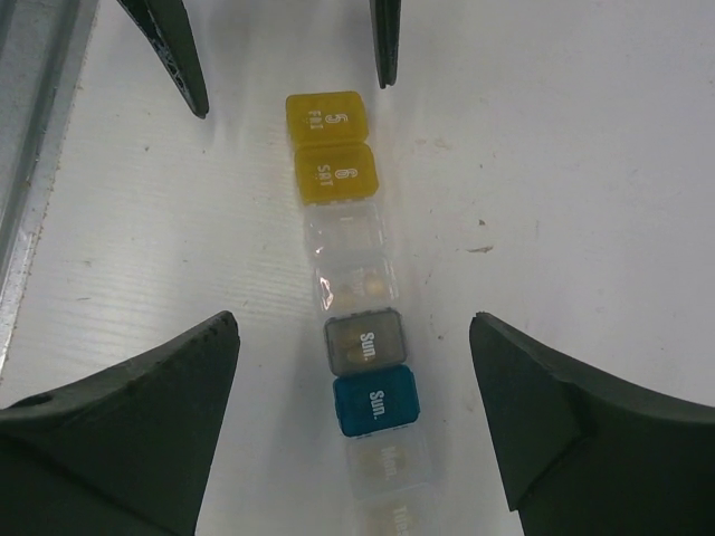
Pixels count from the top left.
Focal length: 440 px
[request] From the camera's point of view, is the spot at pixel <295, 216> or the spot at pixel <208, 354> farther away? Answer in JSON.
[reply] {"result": "spot at pixel <295, 216>"}
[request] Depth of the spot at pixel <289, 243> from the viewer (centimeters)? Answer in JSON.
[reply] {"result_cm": 23.5}
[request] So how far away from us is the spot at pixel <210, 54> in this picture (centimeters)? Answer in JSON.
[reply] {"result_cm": 24.3}
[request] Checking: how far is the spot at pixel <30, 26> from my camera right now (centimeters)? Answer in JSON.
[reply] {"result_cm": 23.1}
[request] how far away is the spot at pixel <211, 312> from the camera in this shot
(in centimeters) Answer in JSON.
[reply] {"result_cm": 22.3}
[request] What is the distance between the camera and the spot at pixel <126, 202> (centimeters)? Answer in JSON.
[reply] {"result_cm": 22.3}
